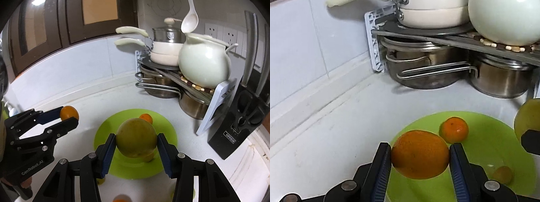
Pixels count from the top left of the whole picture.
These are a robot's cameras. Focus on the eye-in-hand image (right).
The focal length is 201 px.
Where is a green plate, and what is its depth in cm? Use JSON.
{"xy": [488, 132], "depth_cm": 31.7}
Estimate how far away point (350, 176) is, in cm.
27.5
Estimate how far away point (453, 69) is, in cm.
39.1
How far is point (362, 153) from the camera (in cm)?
31.3
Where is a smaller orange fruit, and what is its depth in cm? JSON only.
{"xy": [502, 174], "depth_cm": 23.5}
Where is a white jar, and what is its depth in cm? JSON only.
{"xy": [508, 9], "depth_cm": 26.7}
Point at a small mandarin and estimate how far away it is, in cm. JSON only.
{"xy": [454, 128], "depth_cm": 29.9}
